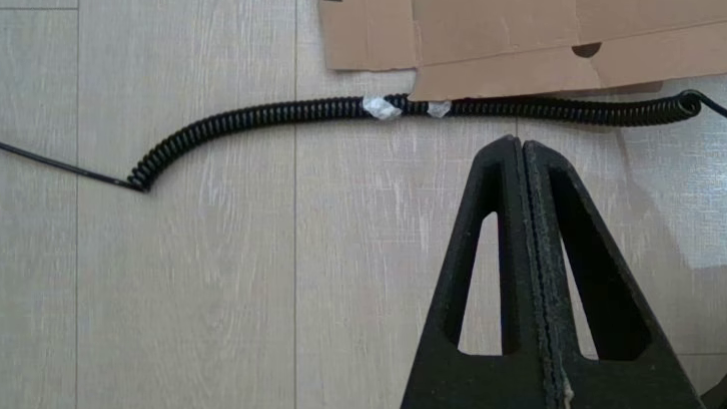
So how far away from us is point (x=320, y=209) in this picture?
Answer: 605 millimetres
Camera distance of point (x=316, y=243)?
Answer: 606 millimetres
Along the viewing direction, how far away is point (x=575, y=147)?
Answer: 569 millimetres
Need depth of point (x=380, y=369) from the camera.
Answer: 600 millimetres
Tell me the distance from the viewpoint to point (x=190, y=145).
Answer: 611 millimetres
